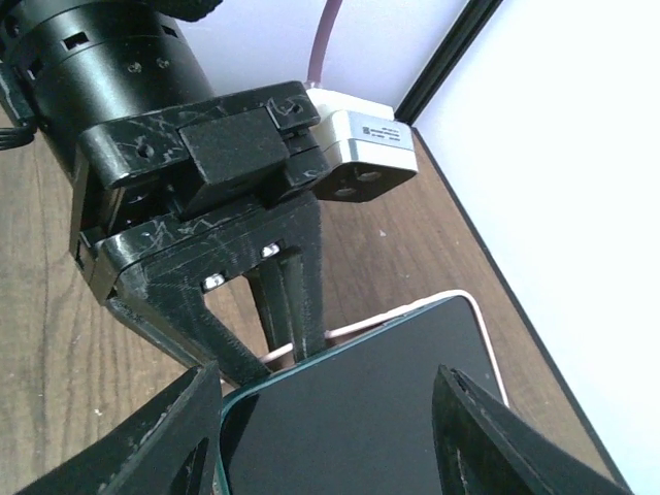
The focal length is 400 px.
depth of the spot at (551,198)
[1] 1.116 m
[2] 0.528 m
-> [2]
How far does the spot at (645,325) lie from the point of view of this shot?
[1] 0.821 m
[2] 0.446 m
-> [2]
Could you tell me how far apart the spot at (211,366) and the spot at (645,325) really are?
[1] 0.154 m
[2] 0.524 m
[3] 0.232 m
[4] 0.349 m
-> [2]
At what distance from the camera does the spot at (455,414) appear?
[1] 0.054 m
[2] 0.080 m
[3] 0.036 m
-> [2]
I'd like the distance from the camera to the spot at (34,94).
[1] 0.054 m
[2] 0.117 m
-> [2]
